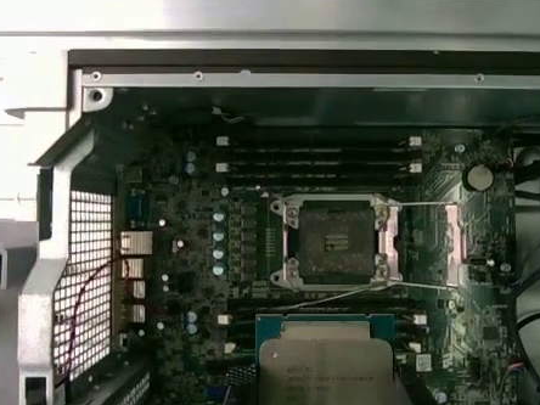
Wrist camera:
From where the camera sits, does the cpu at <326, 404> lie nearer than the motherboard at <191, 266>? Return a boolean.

True

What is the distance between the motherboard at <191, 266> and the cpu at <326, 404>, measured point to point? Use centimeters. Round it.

Straight line: 24 cm.

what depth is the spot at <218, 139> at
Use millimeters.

It's 370 mm away.

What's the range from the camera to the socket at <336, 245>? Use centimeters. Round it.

It's about 38 cm away.

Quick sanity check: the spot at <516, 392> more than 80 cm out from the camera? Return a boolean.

False

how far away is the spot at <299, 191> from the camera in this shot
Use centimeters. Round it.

38 cm, roughly.

